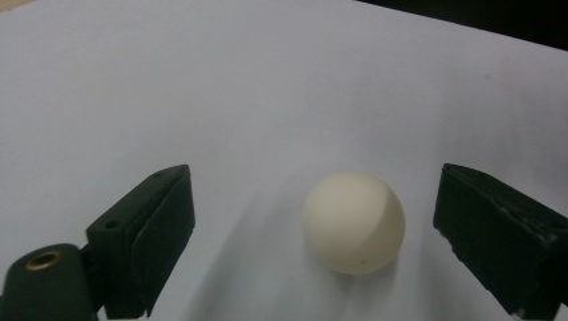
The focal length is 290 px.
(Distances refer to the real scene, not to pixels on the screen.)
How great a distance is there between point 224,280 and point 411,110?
16.3cm

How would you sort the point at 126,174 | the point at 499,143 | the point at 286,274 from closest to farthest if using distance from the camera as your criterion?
the point at 286,274 < the point at 126,174 < the point at 499,143

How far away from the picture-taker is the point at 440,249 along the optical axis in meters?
0.136

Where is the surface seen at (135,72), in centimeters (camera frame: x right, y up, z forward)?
(-10.7, 6.3, 20.8)

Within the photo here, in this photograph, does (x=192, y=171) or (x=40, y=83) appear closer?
(x=192, y=171)

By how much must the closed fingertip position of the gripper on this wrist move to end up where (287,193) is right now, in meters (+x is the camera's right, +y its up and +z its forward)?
(-0.008, -0.009, 0.037)

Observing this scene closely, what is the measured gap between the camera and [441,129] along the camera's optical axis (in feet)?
0.629

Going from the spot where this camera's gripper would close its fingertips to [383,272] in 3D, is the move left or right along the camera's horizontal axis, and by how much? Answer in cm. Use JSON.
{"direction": "right", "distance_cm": 3.4}

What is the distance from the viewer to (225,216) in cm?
14.0

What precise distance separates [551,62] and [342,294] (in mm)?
297

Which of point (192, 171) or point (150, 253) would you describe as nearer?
point (150, 253)

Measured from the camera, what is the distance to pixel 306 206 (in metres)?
0.112

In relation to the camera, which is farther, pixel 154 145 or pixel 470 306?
pixel 154 145

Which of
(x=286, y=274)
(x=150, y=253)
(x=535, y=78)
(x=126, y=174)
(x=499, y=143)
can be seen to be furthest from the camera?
(x=535, y=78)

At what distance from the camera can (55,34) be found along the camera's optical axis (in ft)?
0.769

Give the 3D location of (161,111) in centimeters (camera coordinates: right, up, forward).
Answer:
(-7.8, 3.1, 18.4)

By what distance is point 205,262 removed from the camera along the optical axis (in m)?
0.125

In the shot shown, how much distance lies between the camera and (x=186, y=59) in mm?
223

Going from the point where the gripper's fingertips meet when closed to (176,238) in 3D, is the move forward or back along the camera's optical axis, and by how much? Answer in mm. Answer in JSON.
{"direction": "back", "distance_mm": 33}

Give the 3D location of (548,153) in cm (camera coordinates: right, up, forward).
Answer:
(16.8, 0.5, 18.4)

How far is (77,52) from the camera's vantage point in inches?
8.66

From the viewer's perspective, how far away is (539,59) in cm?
26.3

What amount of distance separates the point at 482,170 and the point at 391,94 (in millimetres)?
79

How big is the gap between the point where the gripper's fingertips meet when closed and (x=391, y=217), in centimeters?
3.3

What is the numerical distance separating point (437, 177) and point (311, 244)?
96 mm

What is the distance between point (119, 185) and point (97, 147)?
0.032 m

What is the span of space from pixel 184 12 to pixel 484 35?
294 millimetres
